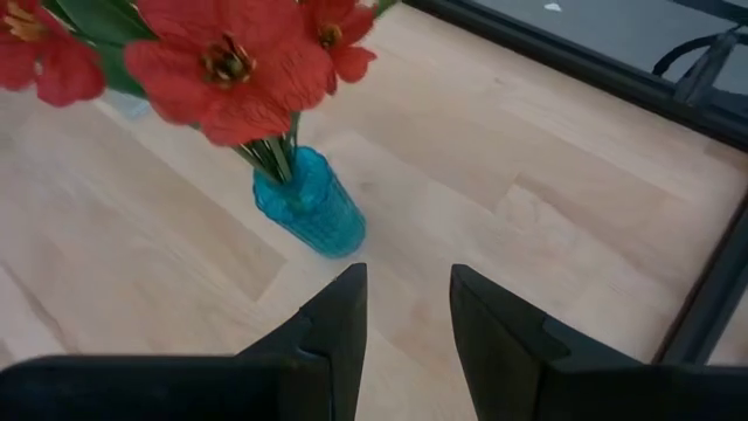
1. how far away is the red tulip at 339,19 from the camera in this shot
Answer in cm. Digits only.
12.8
2. In the direction the fingers point, how far is the green leaf at 110,28 ahead of the jaws? Answer in cm. Digits only.
0.6
3. Left or right of the claw is the green leaf at 110,28?
left
4. How far must the fingertips go to be at the red flower at 231,70? Answer in cm. Digits only.
7.0
